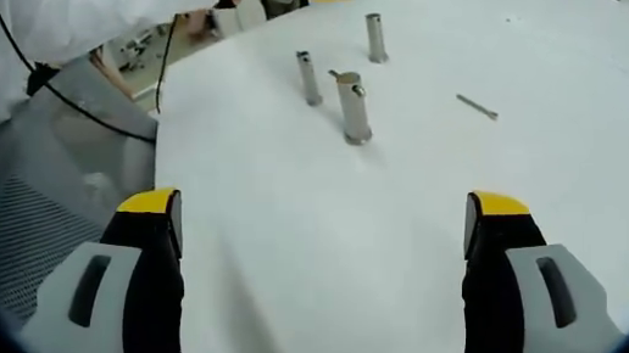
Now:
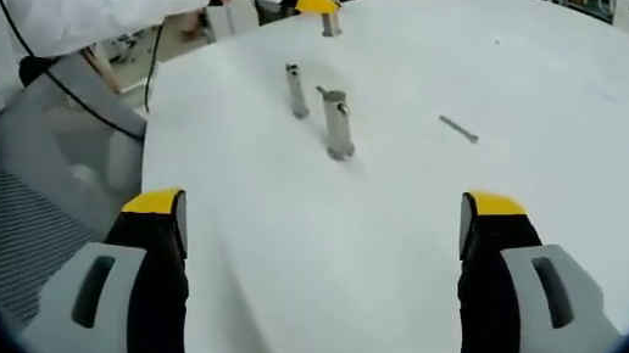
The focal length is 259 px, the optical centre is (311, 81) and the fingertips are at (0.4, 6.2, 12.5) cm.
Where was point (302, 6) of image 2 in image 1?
out of view
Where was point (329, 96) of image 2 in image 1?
[343, 78]
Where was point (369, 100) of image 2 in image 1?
[385, 84]
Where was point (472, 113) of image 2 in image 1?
[488, 91]
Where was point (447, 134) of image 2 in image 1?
[464, 114]
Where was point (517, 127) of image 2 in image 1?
[534, 103]
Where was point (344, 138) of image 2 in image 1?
[360, 121]
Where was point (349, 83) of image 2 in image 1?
[363, 68]
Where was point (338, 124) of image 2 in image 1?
[353, 108]
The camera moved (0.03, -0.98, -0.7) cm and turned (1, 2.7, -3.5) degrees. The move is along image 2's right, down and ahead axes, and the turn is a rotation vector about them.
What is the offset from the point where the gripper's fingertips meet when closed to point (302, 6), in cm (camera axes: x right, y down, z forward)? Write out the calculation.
Same point in image 1: out of view, so can't triangulate
Depth by eye ~ 29.3 cm
Right of the camera ~ -1.1 cm
Down from the camera ~ -8.7 cm
From the fingertips = (right, down, depth) - fingertips = (-1.1, -8.7, 29.3) - (0.4, 6.2, 12.5) = (-1.5, -14.9, 16.8) cm
Would closing now pinch that exact spot? no
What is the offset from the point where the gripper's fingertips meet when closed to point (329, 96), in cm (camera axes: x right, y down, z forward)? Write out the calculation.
Same point in image 1: (343, 78)
Lens distortion: small
With the camera's turn undone = (343, 78) rotated by (-1, -2.7, 3.5) degrees = (331, 84)
Disparity in y = 84 - 96 = -12 px
Pixels from centre = 84 - 81 = 3 px
Depth = (focal length * move down - pixels from centre * move ahead) / disparity = (259 * (-0.98) - 3 * (-0.7)) / (-12) = (-253.82 - (-2.1)) / (-12) = -251.72 / (-12) = 21.0 cm
Right of the camera = (x - centre x) * depth / focal length = (329 - 311) * 21.0 / 259 = 1.5 cm
Down from the camera = (y - centre y) * depth / focal length = (96 - 81) * 21.0 / 259 = 1.2 cm
From the fingertips = (right, down, depth) - fingertips = (1.5, 1.2, 21.0) - (0.4, 6.2, 12.5) = (1.1, -5.0, 8.5) cm
Would closing now pinch that exact spot? no
